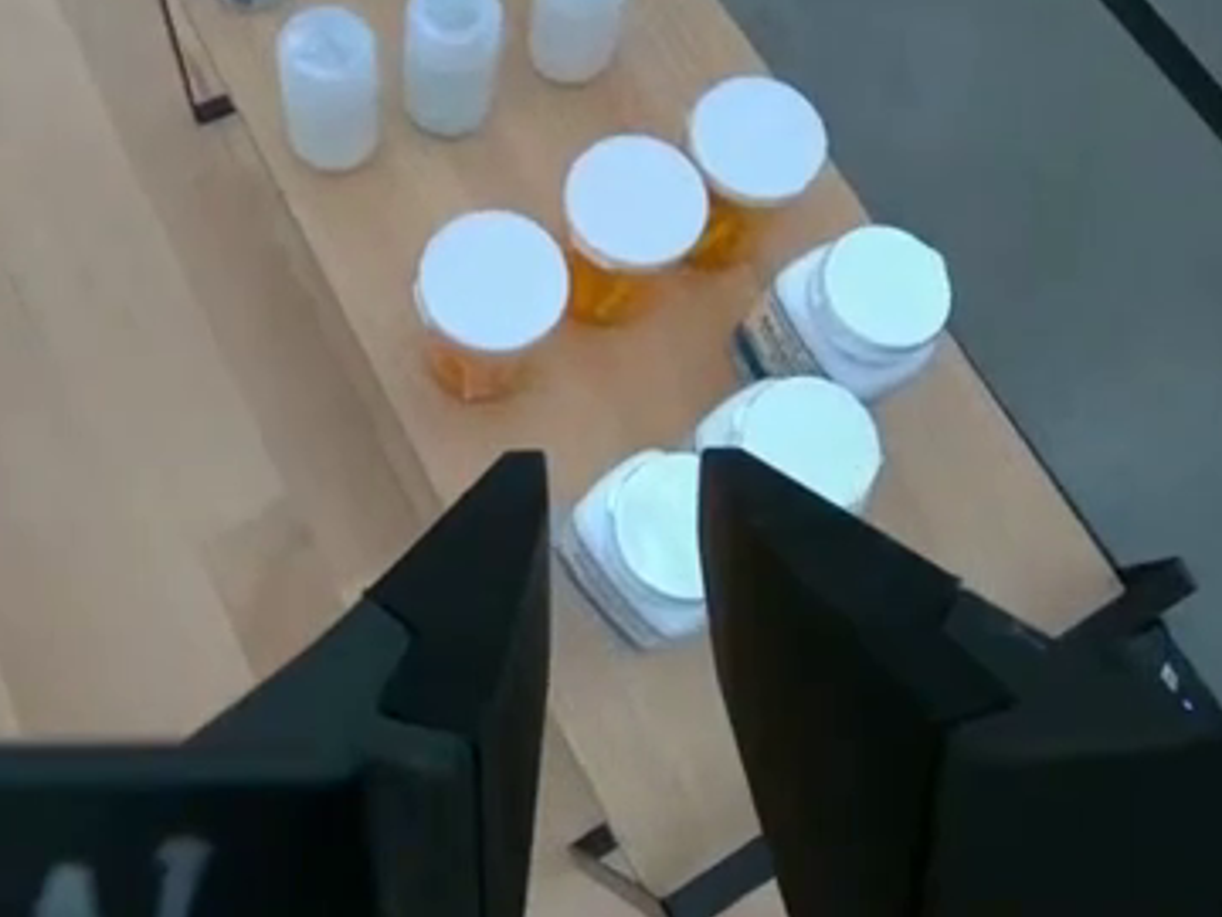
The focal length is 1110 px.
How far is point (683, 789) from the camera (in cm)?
34.6
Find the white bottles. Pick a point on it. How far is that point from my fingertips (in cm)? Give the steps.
Where the fingertips would meet: pixel (632, 511), depth ≈ 10.9 cm
White bottles: pixel (806, 402), depth ≈ 30.8 cm
Ahead = object depth - fingertip depth = 30.8 - 10.9 = 19.9 cm
Right of the fingertips ≈ 6.8 cm
Down from the fingertips ≈ 0.4 cm
Straight-line distance = √(ahead² + right² + down²) = √(19.9² + 6.8² + 0.4²) = 21.0 cm
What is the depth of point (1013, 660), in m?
0.065
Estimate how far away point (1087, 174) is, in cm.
155.8
